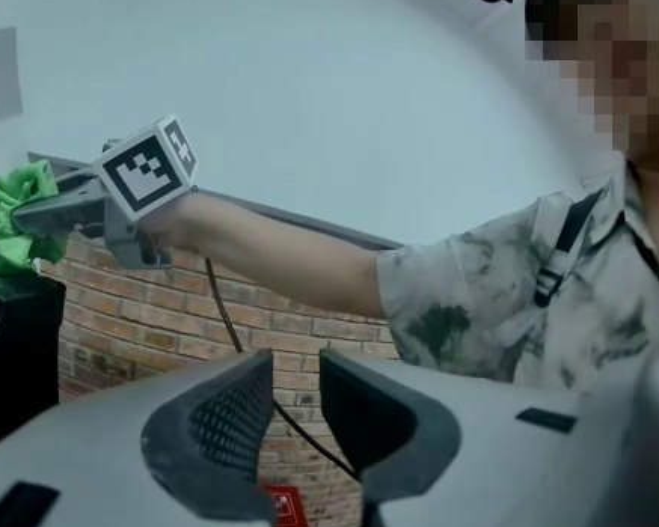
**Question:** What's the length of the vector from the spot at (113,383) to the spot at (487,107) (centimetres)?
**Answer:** That's roughly 183.1 cm.

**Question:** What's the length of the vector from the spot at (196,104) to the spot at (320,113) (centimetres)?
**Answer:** That's roughly 31.6 cm.

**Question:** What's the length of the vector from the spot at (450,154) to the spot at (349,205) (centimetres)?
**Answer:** That's roughly 47.9 cm.

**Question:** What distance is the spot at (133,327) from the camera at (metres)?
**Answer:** Roughly 0.482 m.

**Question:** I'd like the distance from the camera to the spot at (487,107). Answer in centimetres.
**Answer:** Its depth is about 87.3 cm.

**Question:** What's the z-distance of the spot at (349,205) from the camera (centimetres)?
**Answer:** Somewhere near 56.0 cm.

